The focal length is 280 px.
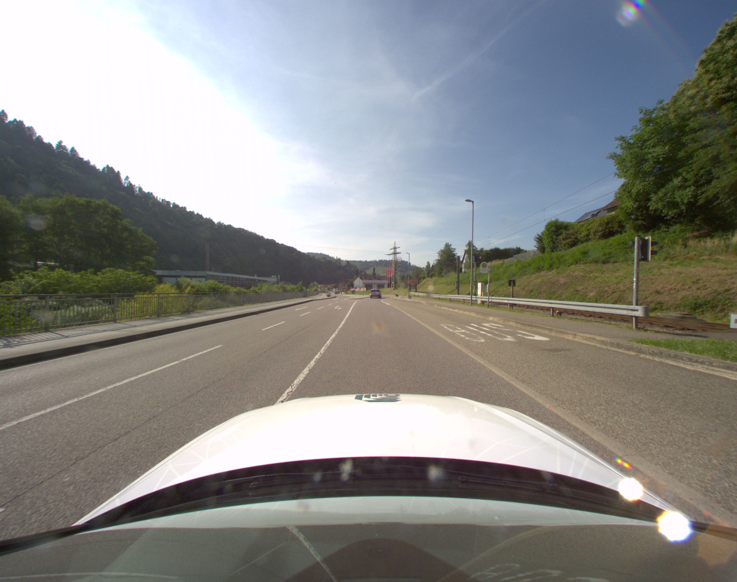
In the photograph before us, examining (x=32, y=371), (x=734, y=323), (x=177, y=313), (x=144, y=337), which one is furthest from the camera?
(x=177, y=313)

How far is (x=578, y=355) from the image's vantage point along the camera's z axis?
5.96 m

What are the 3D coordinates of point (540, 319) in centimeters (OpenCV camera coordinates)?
(664, 118, 1101)

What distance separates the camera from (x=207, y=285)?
7327cm

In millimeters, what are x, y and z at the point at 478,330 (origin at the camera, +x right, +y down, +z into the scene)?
(3646, 1412, 9561)

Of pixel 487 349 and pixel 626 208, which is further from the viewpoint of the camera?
pixel 626 208

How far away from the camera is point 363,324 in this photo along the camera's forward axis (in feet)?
39.3

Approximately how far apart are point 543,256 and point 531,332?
107 feet

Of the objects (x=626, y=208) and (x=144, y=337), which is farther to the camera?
(x=626, y=208)

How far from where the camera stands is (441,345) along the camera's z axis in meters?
7.36

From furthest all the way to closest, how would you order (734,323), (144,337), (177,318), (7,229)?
(7,229) → (177,318) → (144,337) → (734,323)

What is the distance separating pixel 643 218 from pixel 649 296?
48.0 ft

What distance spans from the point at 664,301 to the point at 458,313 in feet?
38.3

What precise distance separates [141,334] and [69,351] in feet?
7.27

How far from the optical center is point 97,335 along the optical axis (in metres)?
8.76

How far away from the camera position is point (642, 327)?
8.67 meters

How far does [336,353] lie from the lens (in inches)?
265

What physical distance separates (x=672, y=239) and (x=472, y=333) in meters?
24.4

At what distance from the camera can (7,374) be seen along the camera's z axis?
17.6 feet

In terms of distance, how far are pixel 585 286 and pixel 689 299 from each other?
29.4 feet

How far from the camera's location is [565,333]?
8.17 metres

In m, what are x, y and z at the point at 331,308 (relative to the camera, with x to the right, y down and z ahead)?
(-3.26, 1.49, 21.38)

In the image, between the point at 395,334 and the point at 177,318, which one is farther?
the point at 177,318
